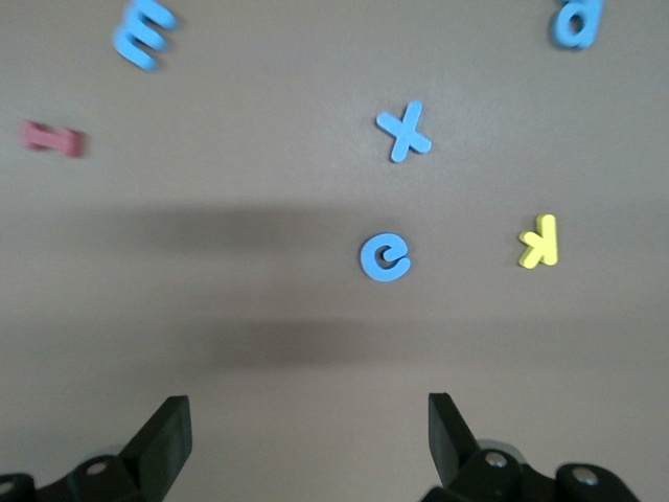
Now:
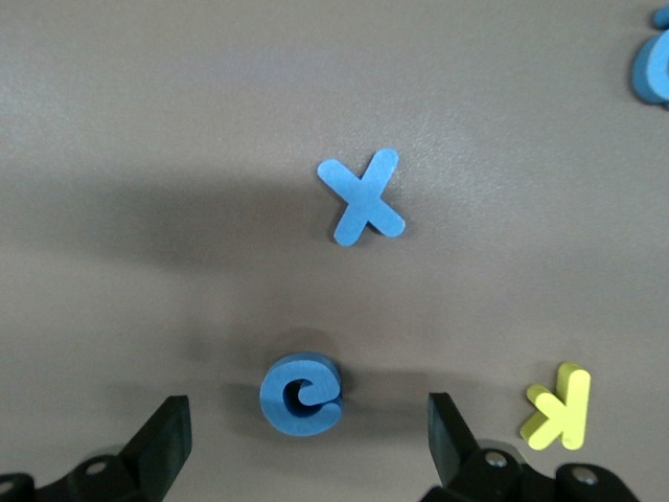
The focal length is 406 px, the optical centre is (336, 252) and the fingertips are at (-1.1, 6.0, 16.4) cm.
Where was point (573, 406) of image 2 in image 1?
[547, 236]
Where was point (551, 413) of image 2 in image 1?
[534, 244]
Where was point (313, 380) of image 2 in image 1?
[391, 245]
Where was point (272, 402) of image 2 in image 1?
[368, 261]
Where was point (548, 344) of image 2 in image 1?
[527, 205]
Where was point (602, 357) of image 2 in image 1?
[562, 207]
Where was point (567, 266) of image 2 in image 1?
[531, 155]
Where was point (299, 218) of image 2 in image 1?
[369, 150]
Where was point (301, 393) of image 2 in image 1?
[385, 254]
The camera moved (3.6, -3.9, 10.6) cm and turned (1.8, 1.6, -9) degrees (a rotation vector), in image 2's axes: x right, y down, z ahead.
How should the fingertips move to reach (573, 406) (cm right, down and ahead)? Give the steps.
In image 1: (547, 236)
Lens distortion: small
Corrected for the turn = (547, 236) rotated by (-1.8, -1.6, 9) degrees = (532, 281)
Shift in y = 281 − 406 = -125 px
Pixels from centre = 281 − 252 = 29 px
Depth = (focal length × move down − pixels from centre × move ahead) / shift = (406 × (-3.9) − 29 × 10.6) / (-125) = (-1583.4 − 307.4) / (-125) = -1890.8 / (-125) = 15.1 cm
Right of the camera = (x − centre x) × depth / focal length = (573 − 336) × 15.1 / 406 = 8.8 cm
Down from the camera = (y − centre y) × depth / focal length = (406 − 252) × 15.1 / 406 = 5.7 cm
From the fingertips = (right, down, depth) − fingertips = (8.8, 5.7, 15.1) − (-1.1, 6.0, 16.4) = (9.9, -0.3, -1.3) cm
Would closing now pinch that exact spot? no
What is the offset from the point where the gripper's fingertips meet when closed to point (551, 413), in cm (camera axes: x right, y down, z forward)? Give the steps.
In image 1: (534, 244)
Lens distortion: small
Corrected for the turn = (534, 244) rotated by (-1.8, -1.6, 9) degrees = (518, 287)
Shift in y = 287 − 413 = -126 px
Pixels from centre = 287 − 252 = 35 px
Depth = (focal length × move down − pixels from centre × move ahead) / shift = (406 × (-3.9) − 35 × 10.6) / (-126) = (-1583.4 − 371) / (-126) = -1954.4 / (-126) = 15.5 cm
Right of the camera = (x − centre x) × depth / focal length = (551 − 336) × 15.5 / 406 = 8.2 cm
Down from the camera = (y − centre y) × depth / focal length = (413 − 252) × 15.5 / 406 = 6.1 cm
From the fingertips = (right, down, depth) − fingertips = (8.2, 6.1, 15.5) − (-1.1, 6.0, 16.4) = (9.3, 0.1, -0.9) cm
Would closing now pinch that exact spot? no
